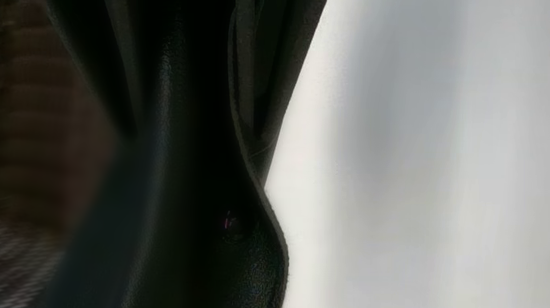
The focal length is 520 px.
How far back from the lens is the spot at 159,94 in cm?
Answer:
9.8
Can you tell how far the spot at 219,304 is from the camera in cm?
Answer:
10.3
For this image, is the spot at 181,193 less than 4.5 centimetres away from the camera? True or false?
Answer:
false
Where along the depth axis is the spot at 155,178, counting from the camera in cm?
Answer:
9.7
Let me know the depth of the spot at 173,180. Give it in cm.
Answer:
9.7
